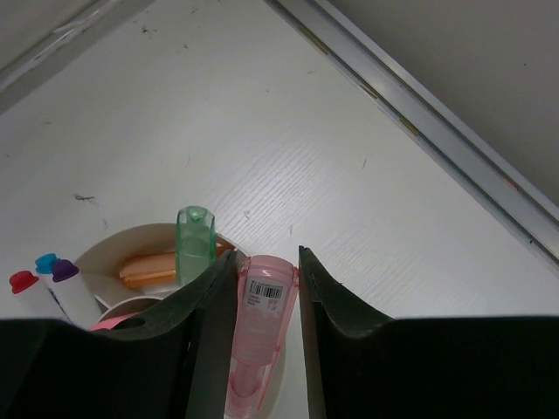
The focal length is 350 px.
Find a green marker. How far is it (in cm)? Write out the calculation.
Location: (195, 244)
Opposite edges: (175, 245), (215, 245)
Span in the image = 215 − 175 = 40 px
True span ≈ 2.2 cm
Depth = focal length × true span ÷ span in the image = 350 × 2.2 ÷ 40 = 19.3 cm
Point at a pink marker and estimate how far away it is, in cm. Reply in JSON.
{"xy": [268, 281], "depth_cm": 14.0}
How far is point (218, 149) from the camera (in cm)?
31.9
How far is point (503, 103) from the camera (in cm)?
31.5
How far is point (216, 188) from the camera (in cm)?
31.2
